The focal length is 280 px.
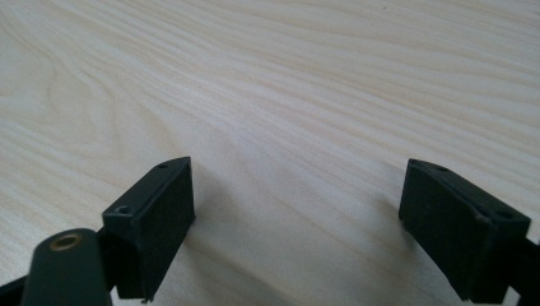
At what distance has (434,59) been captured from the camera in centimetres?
14.4

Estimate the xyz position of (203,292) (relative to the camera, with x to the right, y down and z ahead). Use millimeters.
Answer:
(-22, 46, 90)

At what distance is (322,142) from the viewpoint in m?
0.119

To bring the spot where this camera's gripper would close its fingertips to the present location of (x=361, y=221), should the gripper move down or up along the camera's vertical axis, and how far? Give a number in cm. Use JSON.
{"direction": "down", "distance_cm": 1.9}

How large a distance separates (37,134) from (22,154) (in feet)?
0.035

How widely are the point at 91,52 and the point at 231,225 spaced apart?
4.80 inches

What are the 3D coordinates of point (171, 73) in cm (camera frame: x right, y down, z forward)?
(-4.9, -4.0, 13.9)

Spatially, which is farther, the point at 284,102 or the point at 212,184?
the point at 284,102

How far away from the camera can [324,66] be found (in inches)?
5.53

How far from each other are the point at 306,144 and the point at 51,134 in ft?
0.366

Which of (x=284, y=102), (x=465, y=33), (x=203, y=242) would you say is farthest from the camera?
(x=465, y=33)

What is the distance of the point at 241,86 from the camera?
13.4cm

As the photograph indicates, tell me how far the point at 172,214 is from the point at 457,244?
0.072 metres

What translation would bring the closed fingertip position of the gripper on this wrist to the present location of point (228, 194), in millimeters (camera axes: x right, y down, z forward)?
(-25, 10, -5)

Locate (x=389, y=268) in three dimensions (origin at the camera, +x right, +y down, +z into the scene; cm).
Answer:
(4.1, 3.9, 9.4)

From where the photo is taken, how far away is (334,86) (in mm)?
134

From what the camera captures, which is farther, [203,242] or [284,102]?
[284,102]

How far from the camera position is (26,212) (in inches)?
4.07

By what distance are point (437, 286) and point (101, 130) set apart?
5.67 inches

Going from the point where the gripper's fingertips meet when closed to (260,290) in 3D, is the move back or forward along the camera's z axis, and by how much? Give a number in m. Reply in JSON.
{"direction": "back", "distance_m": 0.022}

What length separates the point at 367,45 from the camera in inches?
5.86

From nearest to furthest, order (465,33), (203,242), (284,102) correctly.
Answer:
(203,242) → (284,102) → (465,33)

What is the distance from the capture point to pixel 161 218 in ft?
0.221

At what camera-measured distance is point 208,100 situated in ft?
0.427

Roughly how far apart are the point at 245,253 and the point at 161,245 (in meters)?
0.036

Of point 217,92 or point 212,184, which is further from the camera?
point 217,92

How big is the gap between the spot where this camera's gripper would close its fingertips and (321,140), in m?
0.019
